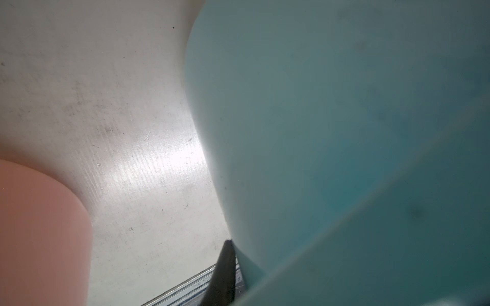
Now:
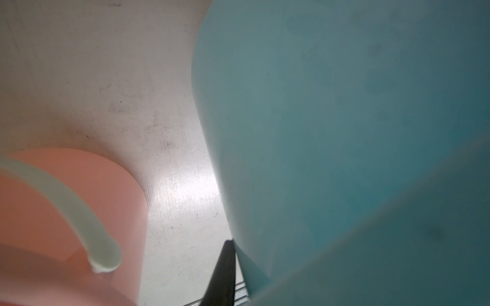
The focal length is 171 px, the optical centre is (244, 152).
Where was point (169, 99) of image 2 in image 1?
[97, 61]
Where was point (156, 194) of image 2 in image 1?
[102, 195]
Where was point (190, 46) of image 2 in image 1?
out of view
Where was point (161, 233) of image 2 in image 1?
[117, 236]
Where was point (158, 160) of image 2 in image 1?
[96, 153]
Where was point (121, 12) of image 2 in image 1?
out of view
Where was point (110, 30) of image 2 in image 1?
out of view
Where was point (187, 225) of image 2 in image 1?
[151, 223]
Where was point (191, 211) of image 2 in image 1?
[154, 207]
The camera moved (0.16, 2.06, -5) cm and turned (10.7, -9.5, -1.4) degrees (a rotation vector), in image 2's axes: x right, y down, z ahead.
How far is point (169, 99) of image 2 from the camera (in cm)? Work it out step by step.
In image 1: (97, 61)
Lens distortion: small, but non-square pixels can throw off triangulation
Depth ≈ 22.4 cm
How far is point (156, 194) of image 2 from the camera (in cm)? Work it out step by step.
In image 1: (102, 195)
Lens distortion: small
With the camera's turn undone = (102, 195) rotated by (-10.7, 9.5, 1.4) degrees = (137, 221)
Parallax in y = 221 - 194 = 27 px
Pixels from centre = 221 - 152 = 69 px
Depth = (focal length × move down - pixels from centre × move ahead) / parallax = (171 × 2.06 - 69 × (-5)) / 27 = (352.26 - (-345)) / 27 = 697.26 / 27 = 25.8 cm
